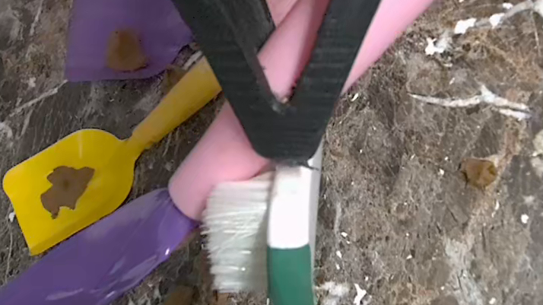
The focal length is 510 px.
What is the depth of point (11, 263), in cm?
37.8
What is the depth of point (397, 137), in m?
0.327
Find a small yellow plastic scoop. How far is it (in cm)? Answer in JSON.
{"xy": [65, 185], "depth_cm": 36.5}
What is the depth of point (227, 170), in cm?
13.8
